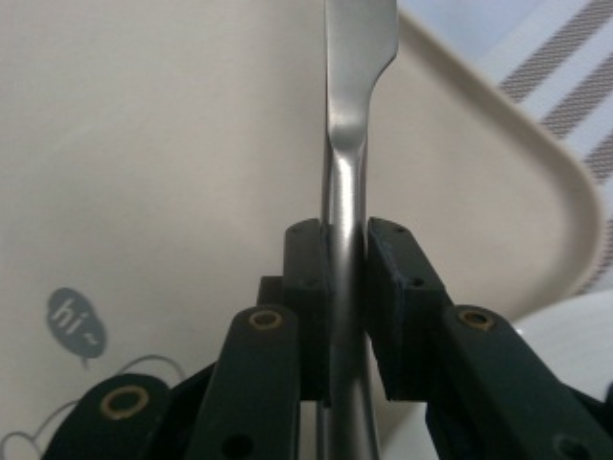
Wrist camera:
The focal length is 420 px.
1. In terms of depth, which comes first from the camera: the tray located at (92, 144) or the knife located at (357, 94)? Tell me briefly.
It looks like the knife is nearer.
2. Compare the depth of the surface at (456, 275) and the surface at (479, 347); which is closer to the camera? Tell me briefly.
Pretty sure it's the surface at (479, 347).
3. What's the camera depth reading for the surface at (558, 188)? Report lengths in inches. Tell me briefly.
Roughly 6.2 inches.
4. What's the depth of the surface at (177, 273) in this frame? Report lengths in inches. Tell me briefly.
6.3 inches.
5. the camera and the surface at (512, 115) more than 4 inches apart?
Yes.
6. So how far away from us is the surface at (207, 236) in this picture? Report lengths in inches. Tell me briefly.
Approximately 6.4 inches.
